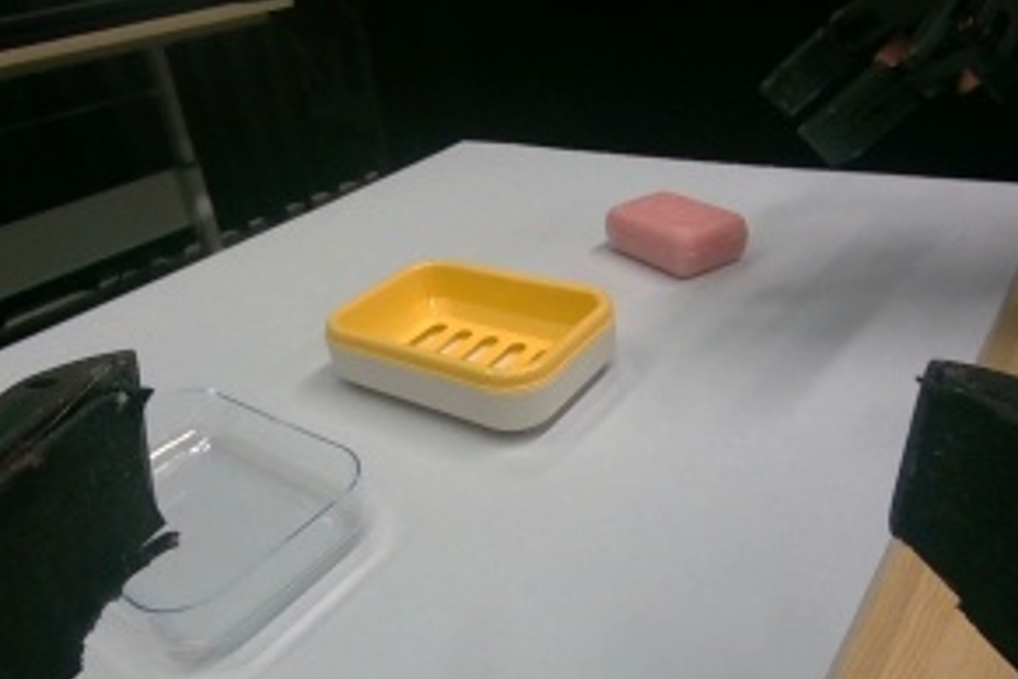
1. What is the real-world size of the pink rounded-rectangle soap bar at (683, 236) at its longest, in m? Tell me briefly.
The longest visible dimension of the pink rounded-rectangle soap bar at (683, 236) is 0.085 metres.
